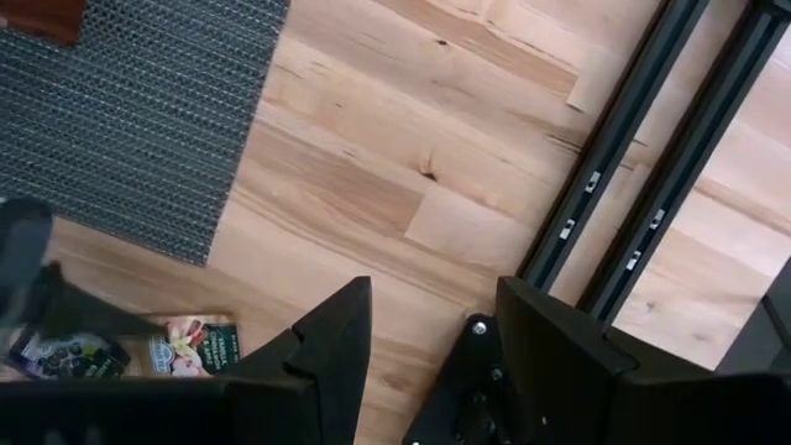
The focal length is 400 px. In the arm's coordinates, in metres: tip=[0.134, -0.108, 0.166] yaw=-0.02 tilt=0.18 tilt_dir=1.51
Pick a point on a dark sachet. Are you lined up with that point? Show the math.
Dark sachet: at (198, 346)
Spot straight below the gripper: (414, 203)
Offset right in the image ≈ -0.163 m
Offset up in the image ≈ -0.108 m
Image right, in the arm's axes = (cos(yaw), sin(yaw)) = (cos(-0.02), sin(-0.02)) = (1.000, -0.020)
Image up, in the arm's axes = (-sin(yaw), cos(yaw)) = (0.020, 1.000)
Move = offset right × image right + offset up × image up = -0.163 × (1.000, -0.020) + (-0.108) × (0.020, 1.000) = (-0.165, -0.105) m
New position = tip + move = (0.134, -0.108) + (-0.165, -0.105) = (-0.031, -0.213) m
Distance to move = √((-0.165)² + (-0.105)²) = 0.196 m
Lined up (within 0.02 m)? 0.196 ≥ 0.02, so no
